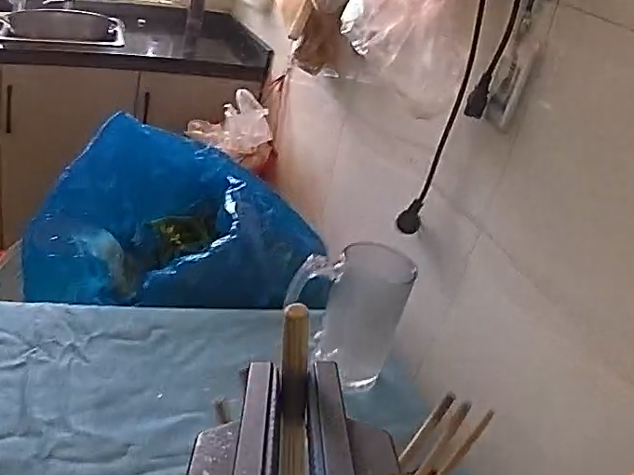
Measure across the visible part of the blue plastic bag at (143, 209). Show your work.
Real size ≈ 39.8 cm
Edges: (43, 206), (298, 215)
Apparent size = √((298 - 43)² + (215 - 206)²) = 255 px
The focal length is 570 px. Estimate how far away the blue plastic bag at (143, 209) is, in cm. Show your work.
Distance from the camera = focal length · real size / apparent size = 570 · 39.8 / 255 = 89.0 cm
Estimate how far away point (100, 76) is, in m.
1.39
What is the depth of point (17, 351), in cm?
54.0
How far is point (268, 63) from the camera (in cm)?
150.1
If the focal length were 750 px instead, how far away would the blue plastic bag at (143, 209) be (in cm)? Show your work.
Distance from the camera = focal length · real size / apparent size = 750 · 39.8 / 255 = 117.1 cm
